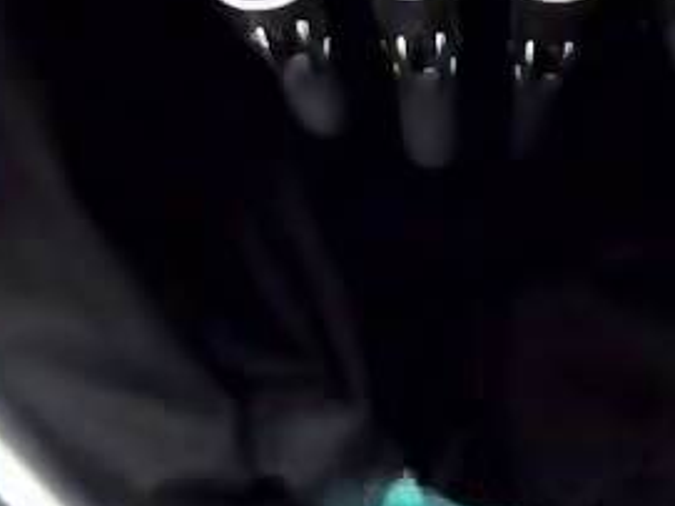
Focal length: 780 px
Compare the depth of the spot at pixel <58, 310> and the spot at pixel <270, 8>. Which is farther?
Ranking the spot at pixel <58, 310> and the spot at pixel <270, 8> by depth, the farther comes out as the spot at pixel <58, 310>.
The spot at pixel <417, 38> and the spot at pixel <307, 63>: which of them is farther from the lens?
Of the spot at pixel <417, 38> and the spot at pixel <307, 63>, the one farther from the camera is the spot at pixel <307, 63>.
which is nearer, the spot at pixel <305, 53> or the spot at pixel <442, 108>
Weighing the spot at pixel <305, 53> against the spot at pixel <442, 108> for camera distance, the nearer is the spot at pixel <442, 108>.
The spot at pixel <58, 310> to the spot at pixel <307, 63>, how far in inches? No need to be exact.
The direct distance between the spot at pixel <58, 310> and the spot at pixel <307, 63> works out to 3in.
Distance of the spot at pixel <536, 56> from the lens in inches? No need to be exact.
The spot at pixel <536, 56> lies at roughly 4in from the camera.
